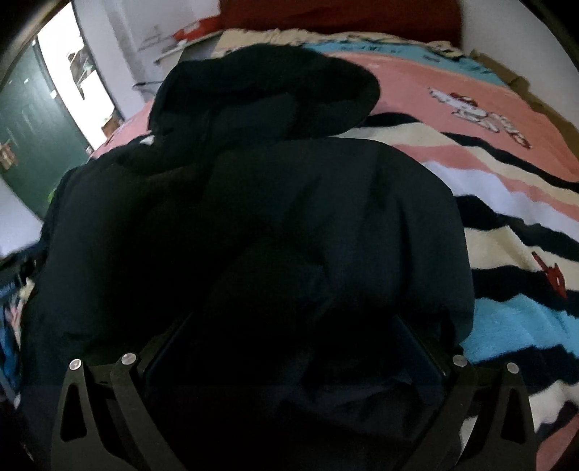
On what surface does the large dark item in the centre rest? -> It rests on a bed with a multicoloured striped cover.
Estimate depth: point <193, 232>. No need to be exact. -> 12 cm.
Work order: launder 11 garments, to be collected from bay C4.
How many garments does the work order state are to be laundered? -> 11 garments
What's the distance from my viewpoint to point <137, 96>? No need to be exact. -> 88 cm.
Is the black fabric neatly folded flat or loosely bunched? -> Loosely bunched
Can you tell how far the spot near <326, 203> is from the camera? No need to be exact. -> 12 cm.
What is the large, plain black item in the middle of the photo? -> A piece of black fabric, possibly a garment
